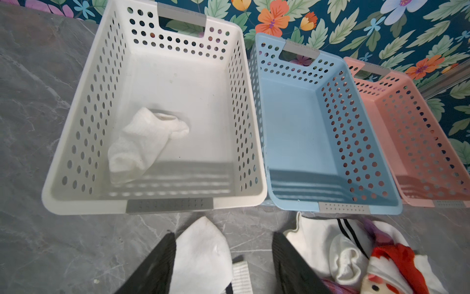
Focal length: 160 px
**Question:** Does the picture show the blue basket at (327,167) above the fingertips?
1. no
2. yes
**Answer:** 2.

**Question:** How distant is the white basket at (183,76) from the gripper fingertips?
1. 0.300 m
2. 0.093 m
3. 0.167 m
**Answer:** 1.

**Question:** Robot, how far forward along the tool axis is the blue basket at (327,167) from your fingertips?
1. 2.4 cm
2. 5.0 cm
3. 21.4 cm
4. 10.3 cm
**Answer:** 3.

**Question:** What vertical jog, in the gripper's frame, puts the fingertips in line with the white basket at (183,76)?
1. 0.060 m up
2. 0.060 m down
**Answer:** 1.

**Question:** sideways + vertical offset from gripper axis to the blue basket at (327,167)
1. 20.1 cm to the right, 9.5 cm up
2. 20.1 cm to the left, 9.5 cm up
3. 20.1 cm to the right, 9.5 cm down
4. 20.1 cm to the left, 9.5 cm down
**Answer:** 3.

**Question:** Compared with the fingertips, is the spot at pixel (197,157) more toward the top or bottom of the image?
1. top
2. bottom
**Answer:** 1.

